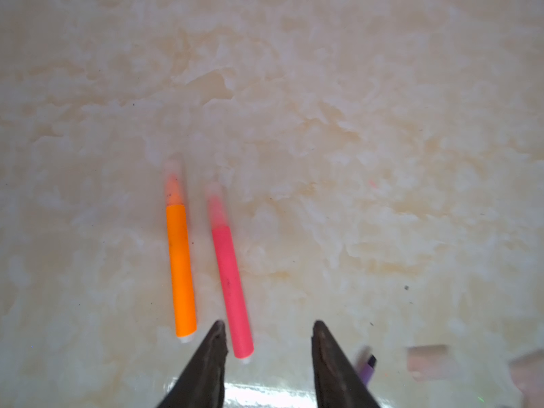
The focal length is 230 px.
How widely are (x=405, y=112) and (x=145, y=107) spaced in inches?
9.55

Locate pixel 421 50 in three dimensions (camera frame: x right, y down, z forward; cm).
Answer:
(14.9, -14.3, 23.1)

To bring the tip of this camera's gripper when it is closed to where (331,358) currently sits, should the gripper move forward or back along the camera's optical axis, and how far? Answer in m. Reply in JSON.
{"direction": "back", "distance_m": 0.021}

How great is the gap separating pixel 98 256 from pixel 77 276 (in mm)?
21

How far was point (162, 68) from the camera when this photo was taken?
210 mm

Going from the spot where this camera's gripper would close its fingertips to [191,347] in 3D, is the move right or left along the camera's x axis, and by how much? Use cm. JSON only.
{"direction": "left", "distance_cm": 6.1}

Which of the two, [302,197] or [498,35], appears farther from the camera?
[498,35]

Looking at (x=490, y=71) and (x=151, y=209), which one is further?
(x=490, y=71)

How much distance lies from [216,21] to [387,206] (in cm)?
23.0

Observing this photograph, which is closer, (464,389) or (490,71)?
(464,389)

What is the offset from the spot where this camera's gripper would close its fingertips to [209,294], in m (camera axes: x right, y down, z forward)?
(-0.049, 0.019, 0.093)

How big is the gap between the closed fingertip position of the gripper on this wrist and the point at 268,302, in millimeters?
100

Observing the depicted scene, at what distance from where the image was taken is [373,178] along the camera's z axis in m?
0.210

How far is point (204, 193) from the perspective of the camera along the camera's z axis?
0.646 feet

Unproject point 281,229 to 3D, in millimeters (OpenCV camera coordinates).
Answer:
(8, 21, 198)

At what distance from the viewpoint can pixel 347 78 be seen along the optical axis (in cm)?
22.2

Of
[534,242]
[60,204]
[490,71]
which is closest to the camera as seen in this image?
[60,204]

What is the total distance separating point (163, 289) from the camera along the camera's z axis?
18.5cm

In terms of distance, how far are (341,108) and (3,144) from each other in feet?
0.979

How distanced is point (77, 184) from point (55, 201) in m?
0.021

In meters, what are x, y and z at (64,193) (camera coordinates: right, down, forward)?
(-0.175, -0.008, 0.189)

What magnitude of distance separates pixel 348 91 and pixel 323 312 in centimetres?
18.9

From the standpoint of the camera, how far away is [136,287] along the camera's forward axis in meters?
0.184

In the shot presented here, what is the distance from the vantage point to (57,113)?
19.7 centimetres

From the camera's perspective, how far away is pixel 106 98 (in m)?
0.202

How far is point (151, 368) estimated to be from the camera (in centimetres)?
17.7

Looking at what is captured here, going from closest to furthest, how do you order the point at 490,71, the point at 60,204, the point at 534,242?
the point at 60,204, the point at 534,242, the point at 490,71
